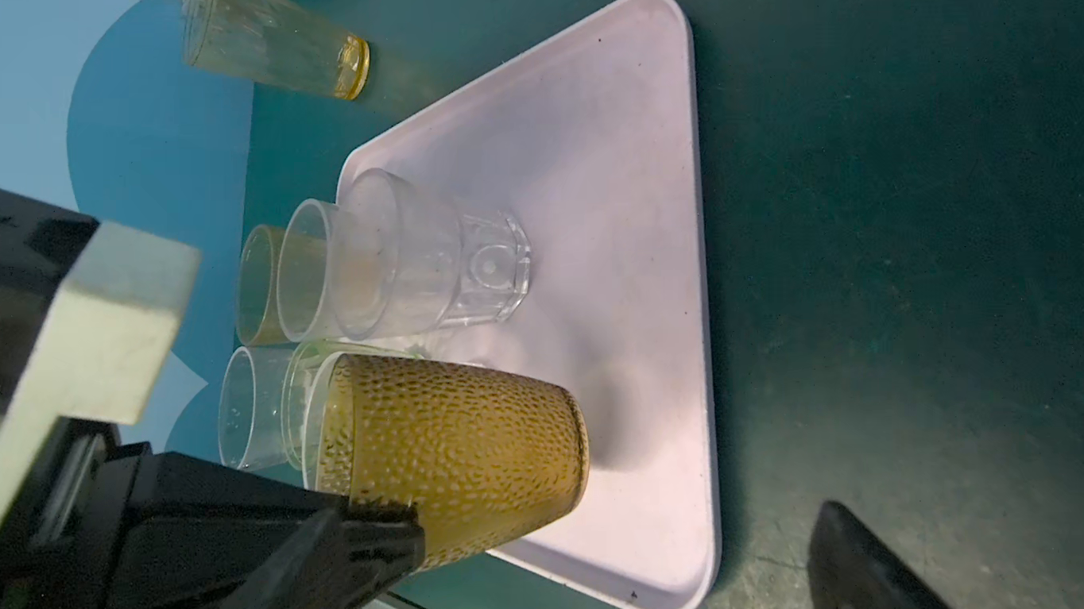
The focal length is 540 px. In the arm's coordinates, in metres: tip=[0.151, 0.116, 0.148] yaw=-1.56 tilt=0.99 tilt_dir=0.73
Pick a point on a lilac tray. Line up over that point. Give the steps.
Lilac tray: pixel (623, 207)
Where the gripper would land: (840, 441)
Offset right in the picture ≈ -0.093 m
Offset up in the picture ≈ 0.099 m
Picture right, in the arm's axes = (cos(yaw), sin(yaw)) = (cos(-1.56), sin(-1.56)) = (0.011, -1.000)
Picture up, in the arm's axes = (-sin(yaw), cos(yaw)) = (1.000, 0.011)
Move = offset right × picture right + offset up × picture up = -0.093 × (0.011, -1.000) + 0.099 × (1.000, 0.011) = (0.098, 0.094) m
New position = tip + move = (0.151, 0.116) + (0.098, 0.094) = (0.249, 0.210) m
Length of the move = √(0.098² + 0.094²) = 0.136 m
Lined up already (within 0.02 m)? 0.136 ≥ 0.02, so no
